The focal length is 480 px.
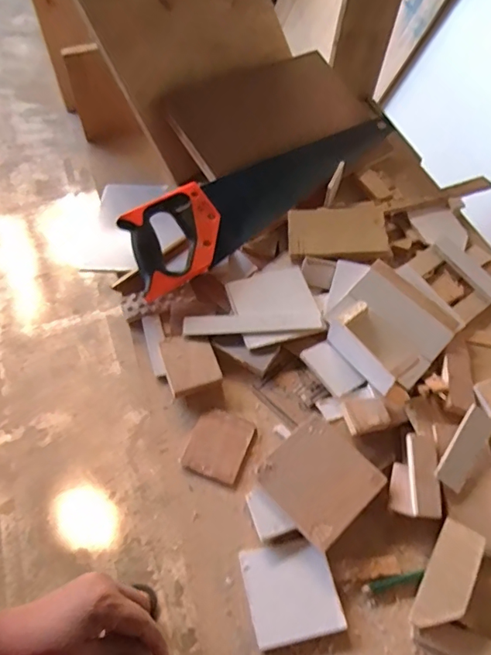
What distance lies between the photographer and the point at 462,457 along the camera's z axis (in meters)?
0.51

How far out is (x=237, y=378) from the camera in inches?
23.05

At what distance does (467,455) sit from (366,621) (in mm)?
194

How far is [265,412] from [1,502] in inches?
44.34

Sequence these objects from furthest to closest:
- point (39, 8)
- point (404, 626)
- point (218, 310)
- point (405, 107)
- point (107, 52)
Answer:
point (39, 8) → point (405, 107) → point (107, 52) → point (218, 310) → point (404, 626)

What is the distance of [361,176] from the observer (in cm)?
79.2

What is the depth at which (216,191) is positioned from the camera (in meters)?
0.68

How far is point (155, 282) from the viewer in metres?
0.61

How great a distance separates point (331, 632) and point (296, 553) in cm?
7.0

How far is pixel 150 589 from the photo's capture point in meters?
1.22

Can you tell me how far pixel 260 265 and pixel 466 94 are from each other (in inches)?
34.28

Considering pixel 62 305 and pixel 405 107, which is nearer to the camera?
pixel 405 107

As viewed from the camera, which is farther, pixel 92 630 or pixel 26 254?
pixel 26 254

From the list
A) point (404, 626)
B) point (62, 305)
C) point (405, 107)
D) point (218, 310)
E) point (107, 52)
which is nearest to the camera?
point (404, 626)

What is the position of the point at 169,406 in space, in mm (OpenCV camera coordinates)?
(-90, 94, 571)

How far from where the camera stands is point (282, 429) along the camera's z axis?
55.3 cm

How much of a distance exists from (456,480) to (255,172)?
489mm

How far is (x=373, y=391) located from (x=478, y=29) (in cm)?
107.3

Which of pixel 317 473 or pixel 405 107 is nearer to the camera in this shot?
pixel 317 473

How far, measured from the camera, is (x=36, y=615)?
1.268ft

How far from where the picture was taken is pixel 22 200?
2132 mm

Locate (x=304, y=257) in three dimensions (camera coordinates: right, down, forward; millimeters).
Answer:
(82, -97, 663)

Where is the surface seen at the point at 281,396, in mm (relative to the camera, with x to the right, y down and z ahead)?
(43, 83, 574)
